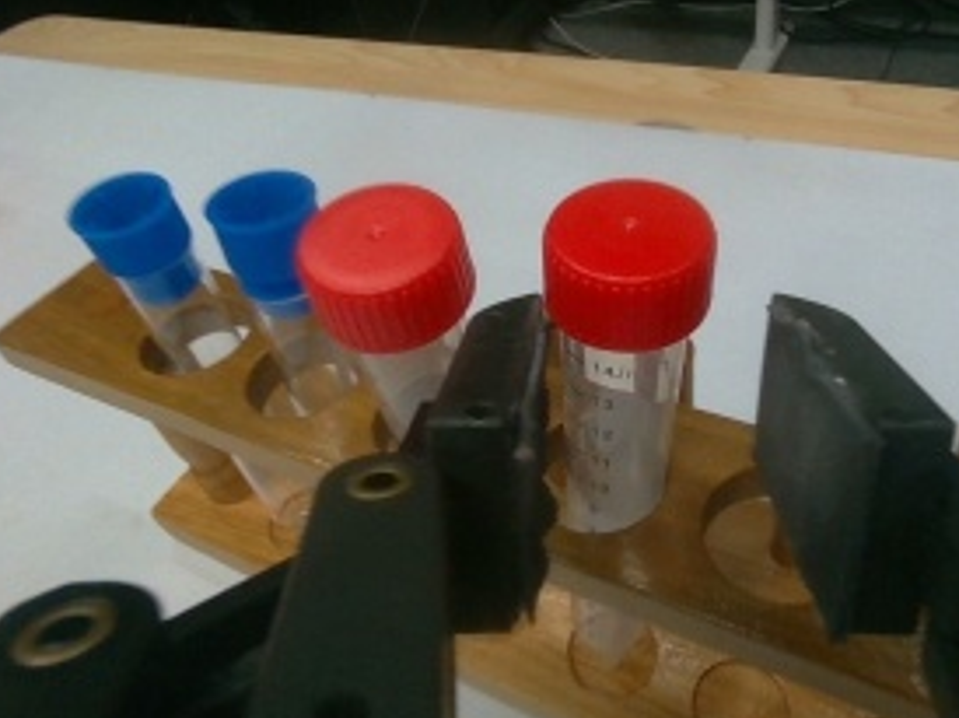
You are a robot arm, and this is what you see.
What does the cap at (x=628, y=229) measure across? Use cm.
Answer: 1.8 centimetres
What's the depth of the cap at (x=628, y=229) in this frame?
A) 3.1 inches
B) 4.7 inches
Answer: A) 3.1 inches
